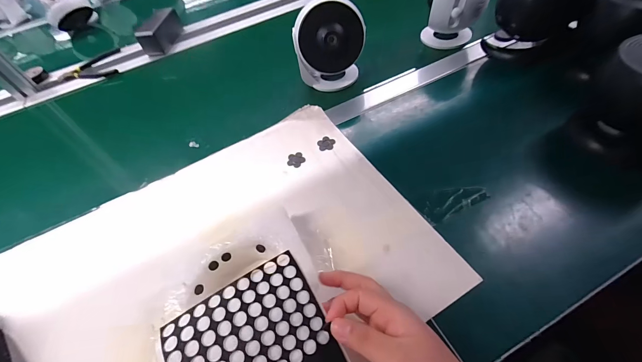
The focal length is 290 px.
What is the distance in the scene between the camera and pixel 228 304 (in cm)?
23.2

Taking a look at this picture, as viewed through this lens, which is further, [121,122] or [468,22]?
[121,122]

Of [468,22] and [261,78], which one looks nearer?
[468,22]

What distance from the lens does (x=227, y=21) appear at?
78.2 cm

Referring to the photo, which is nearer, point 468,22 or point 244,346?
point 244,346

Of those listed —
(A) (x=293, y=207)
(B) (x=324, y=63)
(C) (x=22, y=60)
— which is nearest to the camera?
(A) (x=293, y=207)

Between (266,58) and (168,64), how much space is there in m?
0.37

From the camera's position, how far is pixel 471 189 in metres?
0.36

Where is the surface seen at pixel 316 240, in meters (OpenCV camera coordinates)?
(-0.005, 0.069, 0.345)

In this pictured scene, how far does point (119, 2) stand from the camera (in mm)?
1019

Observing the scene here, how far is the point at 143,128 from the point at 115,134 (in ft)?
0.30

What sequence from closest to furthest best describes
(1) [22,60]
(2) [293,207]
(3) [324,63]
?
(2) [293,207] → (3) [324,63] → (1) [22,60]

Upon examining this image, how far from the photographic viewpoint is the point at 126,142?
1.06m

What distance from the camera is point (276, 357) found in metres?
0.22

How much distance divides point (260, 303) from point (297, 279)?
0.03 metres

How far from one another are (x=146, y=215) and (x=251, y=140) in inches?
7.20

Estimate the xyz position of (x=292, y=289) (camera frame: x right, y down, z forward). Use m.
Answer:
(-0.024, 0.089, 0.242)

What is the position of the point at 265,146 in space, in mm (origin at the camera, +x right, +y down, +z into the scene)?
(-86, -52, 450)

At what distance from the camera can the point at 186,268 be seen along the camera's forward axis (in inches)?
11.94

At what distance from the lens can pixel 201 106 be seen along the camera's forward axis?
3.859 ft

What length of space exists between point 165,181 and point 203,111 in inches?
32.88

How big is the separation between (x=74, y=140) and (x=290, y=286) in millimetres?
907

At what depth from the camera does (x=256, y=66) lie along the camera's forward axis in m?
1.21
